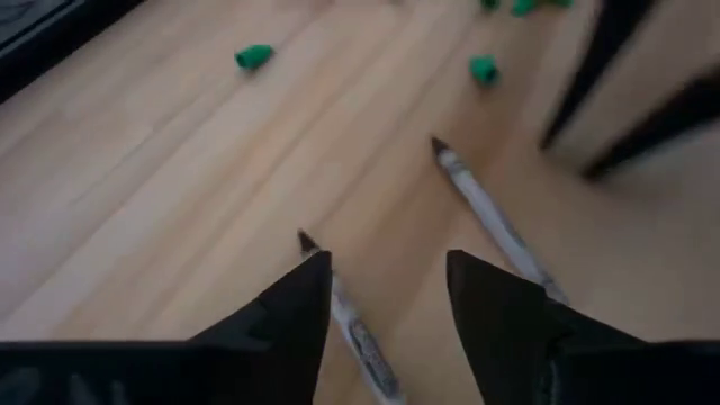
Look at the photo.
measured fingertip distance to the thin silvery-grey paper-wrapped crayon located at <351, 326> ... 4.4cm
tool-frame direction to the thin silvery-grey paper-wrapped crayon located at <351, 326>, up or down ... down
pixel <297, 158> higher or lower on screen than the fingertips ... higher
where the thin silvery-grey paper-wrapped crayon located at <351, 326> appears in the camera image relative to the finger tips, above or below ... below
